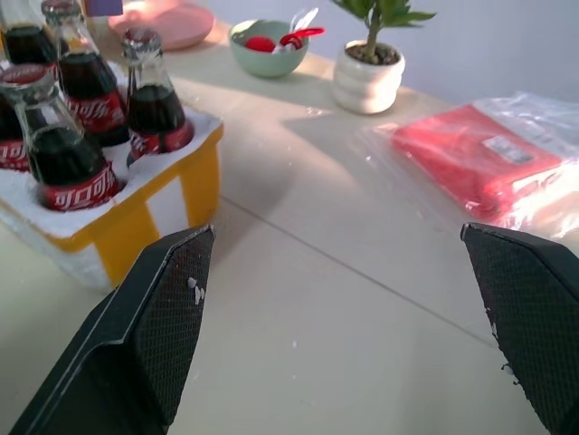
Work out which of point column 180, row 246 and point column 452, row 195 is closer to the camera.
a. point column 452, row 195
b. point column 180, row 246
b
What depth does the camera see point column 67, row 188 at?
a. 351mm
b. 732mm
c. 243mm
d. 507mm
c
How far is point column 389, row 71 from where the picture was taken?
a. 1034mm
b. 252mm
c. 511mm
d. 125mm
c
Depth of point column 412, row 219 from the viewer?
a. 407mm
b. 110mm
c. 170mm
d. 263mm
a
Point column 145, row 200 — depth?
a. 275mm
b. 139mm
a
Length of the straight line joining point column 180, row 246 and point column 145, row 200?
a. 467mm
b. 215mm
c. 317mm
b
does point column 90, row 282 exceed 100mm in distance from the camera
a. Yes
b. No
a
